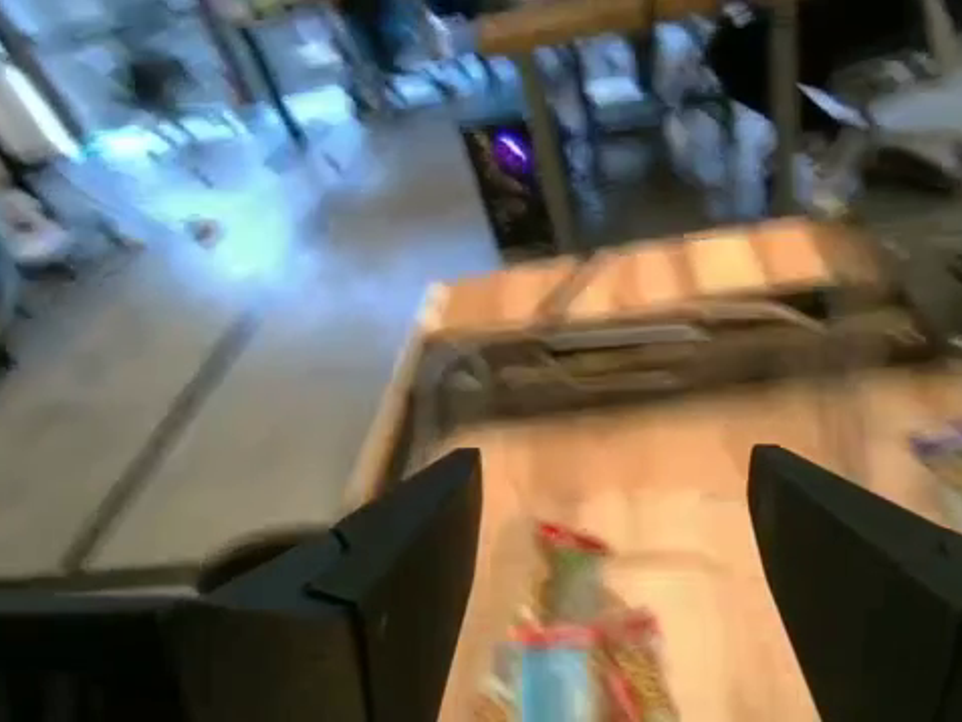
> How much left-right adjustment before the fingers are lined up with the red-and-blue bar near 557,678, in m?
0.011 metres left
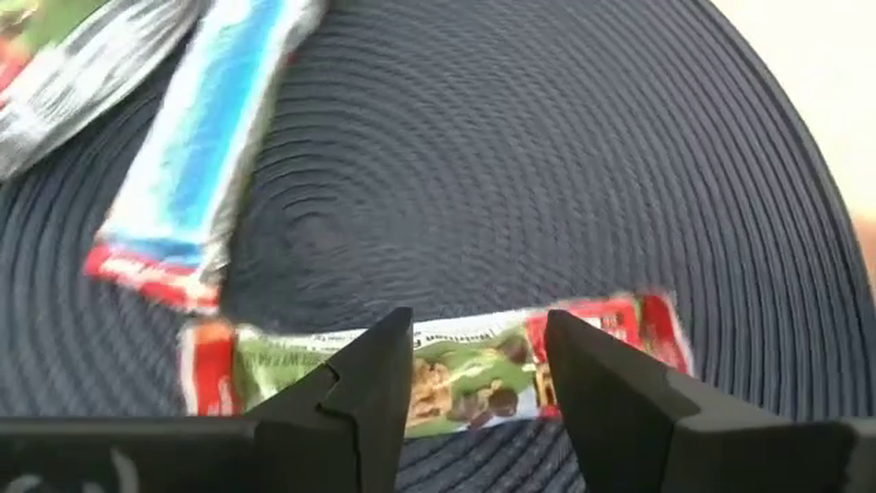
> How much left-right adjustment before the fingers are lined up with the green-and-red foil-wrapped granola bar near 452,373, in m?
0.008 metres left
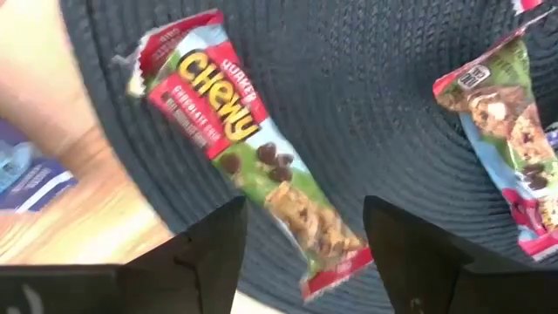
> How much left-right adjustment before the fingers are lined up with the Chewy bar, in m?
0.020 metres left
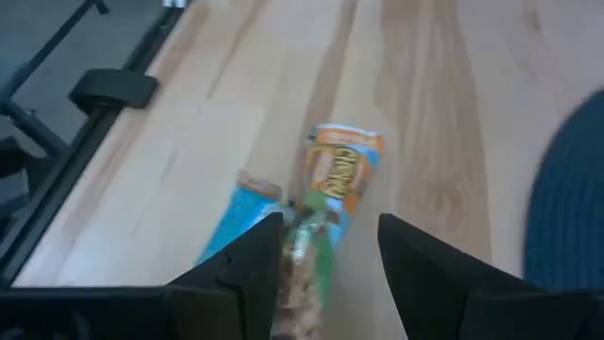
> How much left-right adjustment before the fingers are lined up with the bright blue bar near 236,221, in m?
0.043 metres left
